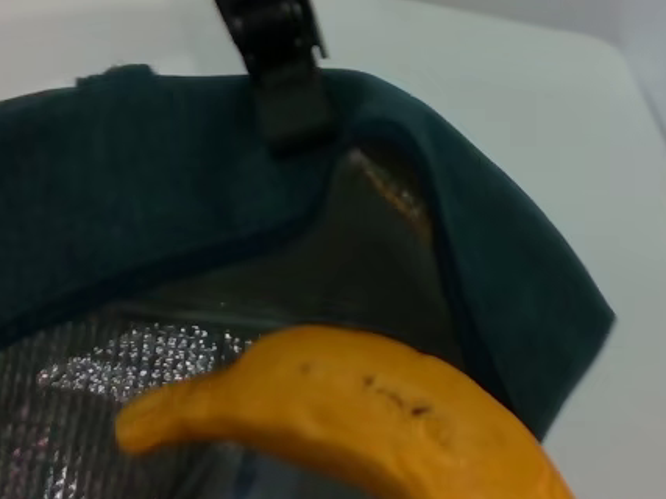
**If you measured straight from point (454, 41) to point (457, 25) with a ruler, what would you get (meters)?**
approx 0.024 m

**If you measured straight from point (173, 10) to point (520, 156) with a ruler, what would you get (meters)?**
approx 0.264 m

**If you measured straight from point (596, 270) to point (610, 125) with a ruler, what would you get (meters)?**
approx 0.162 m

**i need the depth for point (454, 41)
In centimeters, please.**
71.7 cm.

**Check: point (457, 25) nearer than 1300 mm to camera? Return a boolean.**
True

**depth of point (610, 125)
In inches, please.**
That's 27.5 in.

